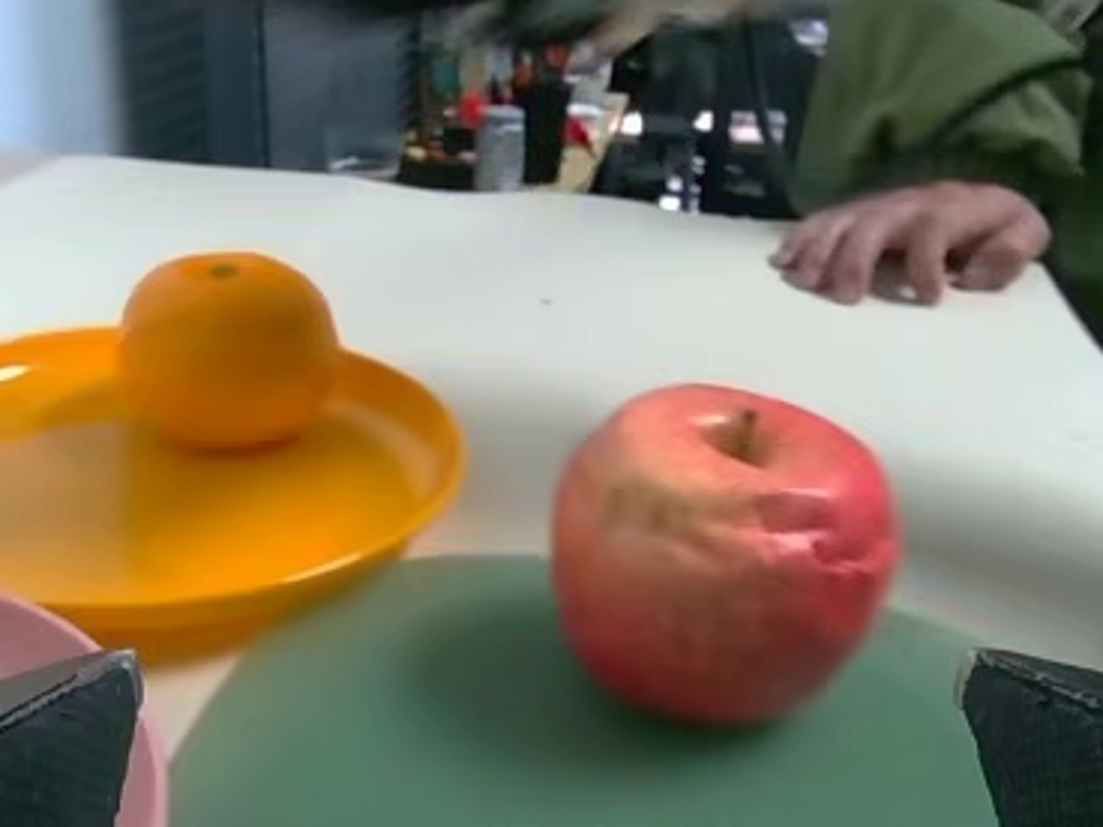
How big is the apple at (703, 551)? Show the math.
Physical span ≈ 7.5 cm
Opposite edges: (556, 502), (878, 609)
Apparent span = √((878 - 556)² + (609 - 502)²) = 339 px
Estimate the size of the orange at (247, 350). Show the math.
Physical span ≈ 7.2 cm
Opposite edges: (121, 350), (340, 350)
Apparent span = 340 - 121 = 219 px
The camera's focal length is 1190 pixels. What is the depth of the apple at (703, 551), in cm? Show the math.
Distance from the camera = focal length × physical span / apparent span = 1190 × 7.5 / 339 = 26.3 cm
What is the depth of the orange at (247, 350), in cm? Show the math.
Distance from the camera = focal length × physical span / apparent span = 1190 × 7.2 / 219 = 39.1 cm
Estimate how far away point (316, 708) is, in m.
0.28
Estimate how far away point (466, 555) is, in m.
0.35
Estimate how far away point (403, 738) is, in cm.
27.1
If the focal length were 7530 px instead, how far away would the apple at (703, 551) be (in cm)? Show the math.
Distance from the camera = focal length × physical span / apparent span = 7530 × 7.5 / 339 = 166.6 cm
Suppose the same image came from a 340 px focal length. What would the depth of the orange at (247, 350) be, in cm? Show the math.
Distance from the camera = focal length × physical span / apparent span = 340 × 7.2 / 219 = 11.2 cm
